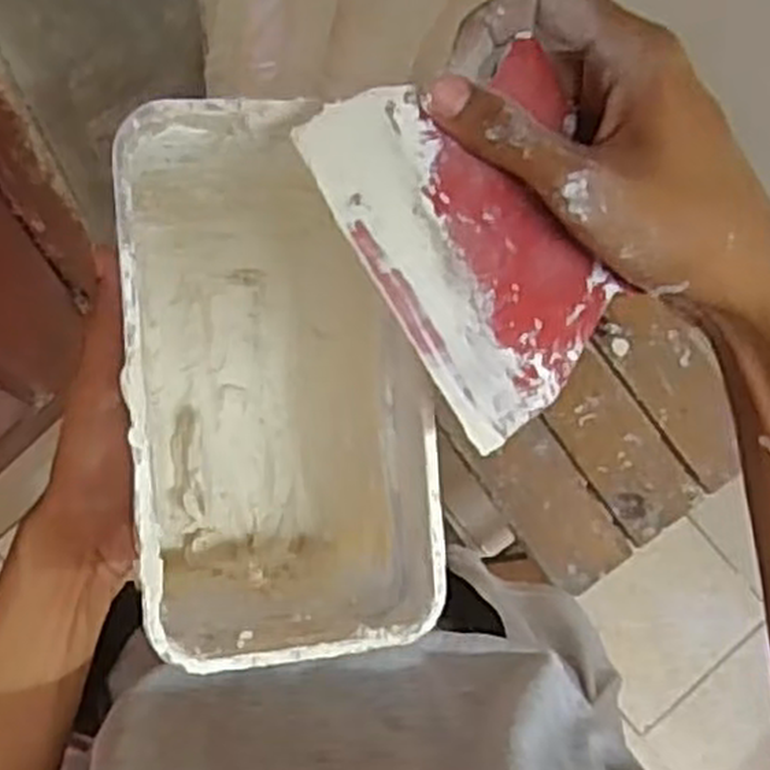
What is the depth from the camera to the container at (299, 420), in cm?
39.5
